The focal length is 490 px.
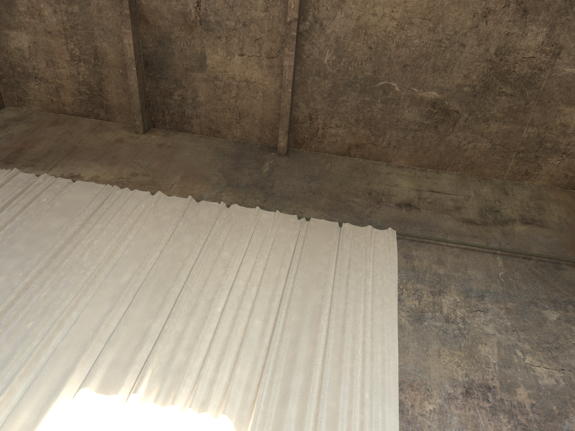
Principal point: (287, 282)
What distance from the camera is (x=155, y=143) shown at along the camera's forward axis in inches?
418

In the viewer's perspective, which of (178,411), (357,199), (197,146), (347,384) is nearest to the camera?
(178,411)

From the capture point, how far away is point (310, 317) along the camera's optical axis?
669 centimetres

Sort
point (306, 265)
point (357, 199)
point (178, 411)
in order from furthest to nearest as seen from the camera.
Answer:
point (357, 199) → point (306, 265) → point (178, 411)

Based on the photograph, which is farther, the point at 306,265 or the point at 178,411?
the point at 306,265

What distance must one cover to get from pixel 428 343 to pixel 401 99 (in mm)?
5509

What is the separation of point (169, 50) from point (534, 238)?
798 cm

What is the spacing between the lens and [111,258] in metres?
7.35

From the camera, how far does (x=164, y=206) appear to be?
27.7ft

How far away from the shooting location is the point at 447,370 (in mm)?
6390

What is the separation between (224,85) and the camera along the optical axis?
10.3 m

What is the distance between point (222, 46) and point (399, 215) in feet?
15.9

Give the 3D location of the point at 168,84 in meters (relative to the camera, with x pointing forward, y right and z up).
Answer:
(10.45, -2.53, 4.19)

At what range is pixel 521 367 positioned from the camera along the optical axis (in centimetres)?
653

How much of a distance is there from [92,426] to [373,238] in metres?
5.19

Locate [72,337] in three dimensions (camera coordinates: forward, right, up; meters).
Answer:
(6.05, -2.64, -0.68)

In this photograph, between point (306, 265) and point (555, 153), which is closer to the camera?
point (306, 265)

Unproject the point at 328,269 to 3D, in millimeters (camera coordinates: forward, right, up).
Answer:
(7498, 627, 191)

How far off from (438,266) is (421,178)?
9.91ft

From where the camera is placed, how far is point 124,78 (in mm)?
10519

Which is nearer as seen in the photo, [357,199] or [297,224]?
[297,224]

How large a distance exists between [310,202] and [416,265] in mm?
2404

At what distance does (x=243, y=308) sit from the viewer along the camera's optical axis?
22.0ft
